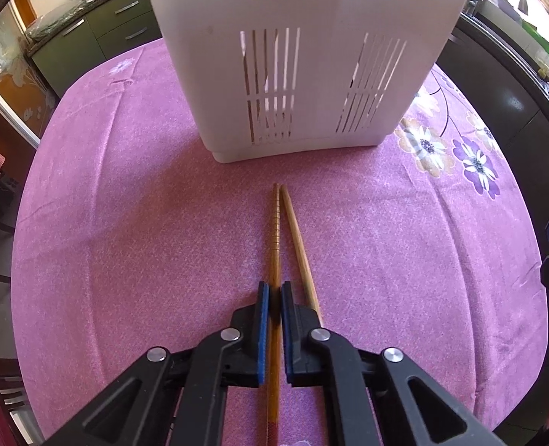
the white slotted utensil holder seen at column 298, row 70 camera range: 0.090m
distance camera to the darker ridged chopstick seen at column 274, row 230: 0.140m
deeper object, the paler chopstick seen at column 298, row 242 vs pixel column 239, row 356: The paler chopstick seen at column 298, row 242
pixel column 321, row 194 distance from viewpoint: 0.149m
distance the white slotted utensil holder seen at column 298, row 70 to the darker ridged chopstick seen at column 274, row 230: 0.090m
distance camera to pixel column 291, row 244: 0.137m
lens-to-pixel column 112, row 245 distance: 0.136m
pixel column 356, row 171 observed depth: 0.156m
